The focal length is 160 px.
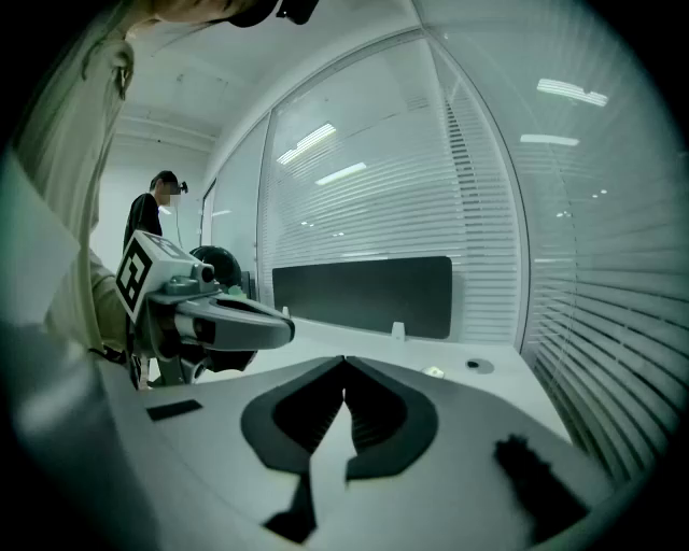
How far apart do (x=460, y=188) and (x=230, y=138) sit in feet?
6.015

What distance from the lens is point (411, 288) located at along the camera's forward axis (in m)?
0.446

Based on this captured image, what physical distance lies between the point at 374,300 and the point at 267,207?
76.9cm

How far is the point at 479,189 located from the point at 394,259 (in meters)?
0.336

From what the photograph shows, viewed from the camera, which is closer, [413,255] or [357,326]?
[413,255]

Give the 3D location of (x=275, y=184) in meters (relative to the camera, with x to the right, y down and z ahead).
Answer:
(-0.388, -0.490, 0.791)

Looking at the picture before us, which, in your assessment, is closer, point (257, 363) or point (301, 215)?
point (257, 363)

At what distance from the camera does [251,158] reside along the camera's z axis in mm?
898

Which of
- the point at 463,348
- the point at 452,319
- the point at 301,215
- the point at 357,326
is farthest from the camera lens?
the point at 301,215

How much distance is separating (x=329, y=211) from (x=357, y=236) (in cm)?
16.4

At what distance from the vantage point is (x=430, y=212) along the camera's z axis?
0.445m

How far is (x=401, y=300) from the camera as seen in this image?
0.464 metres

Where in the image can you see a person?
(145, 214)

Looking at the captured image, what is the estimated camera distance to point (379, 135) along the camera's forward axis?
0.490 meters

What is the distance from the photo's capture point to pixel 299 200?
69.7 cm

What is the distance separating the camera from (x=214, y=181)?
4.286 feet

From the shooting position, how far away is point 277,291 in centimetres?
76.5

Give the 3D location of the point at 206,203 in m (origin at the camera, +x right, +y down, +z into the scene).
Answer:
(-1.593, -0.795, 1.440)
